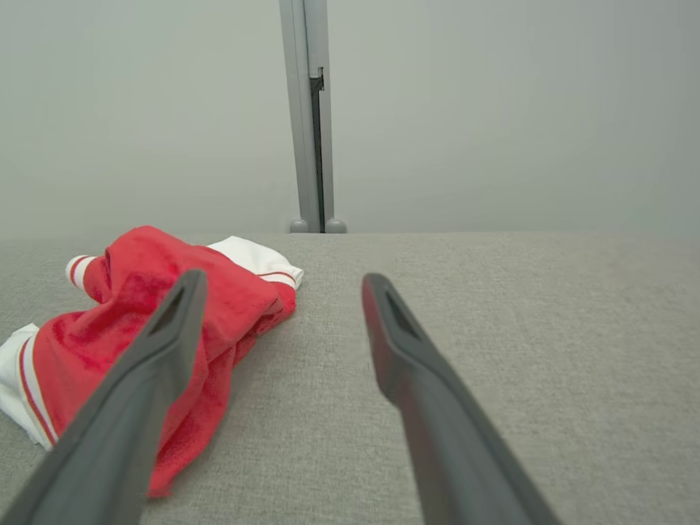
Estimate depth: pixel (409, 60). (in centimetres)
58.8 centimetres
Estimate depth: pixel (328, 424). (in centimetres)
22.4 centimetres
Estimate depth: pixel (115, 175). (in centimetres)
69.9 centimetres
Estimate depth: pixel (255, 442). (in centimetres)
21.2 centimetres
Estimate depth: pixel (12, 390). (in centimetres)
20.0 centimetres
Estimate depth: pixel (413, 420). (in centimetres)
7.4 centimetres
